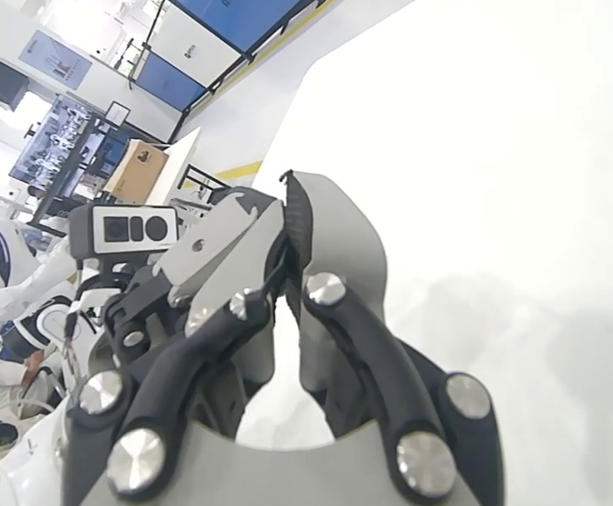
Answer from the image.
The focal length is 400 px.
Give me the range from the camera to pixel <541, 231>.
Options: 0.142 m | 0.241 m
0.241 m
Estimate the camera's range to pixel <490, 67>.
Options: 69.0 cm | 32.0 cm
32.0 cm
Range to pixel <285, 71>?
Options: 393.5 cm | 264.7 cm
264.7 cm
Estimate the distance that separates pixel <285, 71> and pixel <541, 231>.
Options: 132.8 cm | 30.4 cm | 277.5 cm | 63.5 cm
277.5 cm
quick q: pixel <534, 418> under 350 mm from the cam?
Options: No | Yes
Yes
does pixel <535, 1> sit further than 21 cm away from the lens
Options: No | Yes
Yes
